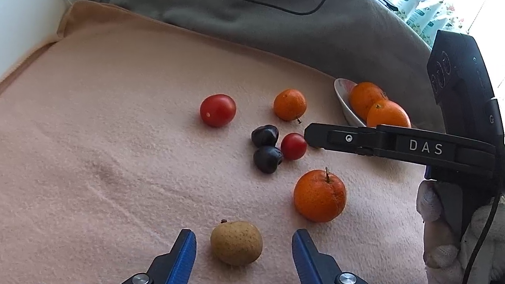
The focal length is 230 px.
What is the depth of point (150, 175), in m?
0.150
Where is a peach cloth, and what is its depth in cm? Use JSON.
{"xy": [78, 168], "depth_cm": 13.0}
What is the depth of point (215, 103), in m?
0.195
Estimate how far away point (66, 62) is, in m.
0.186
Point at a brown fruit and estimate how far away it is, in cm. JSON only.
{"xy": [235, 243], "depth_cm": 12.3}
